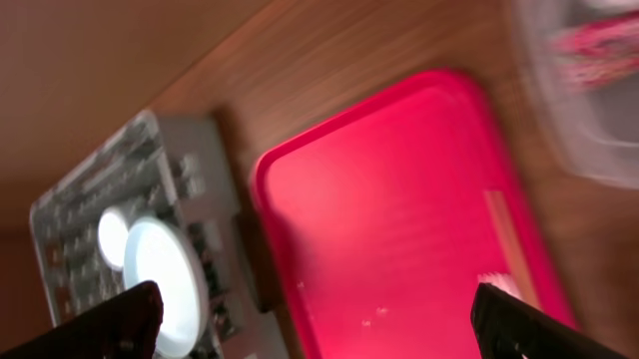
Does the TCP fall short of the red tray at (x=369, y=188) after 0.1 m along its heading? Answer yes or no.
Yes.
Do I correct left or right to get aligned with the red tray?
Right.
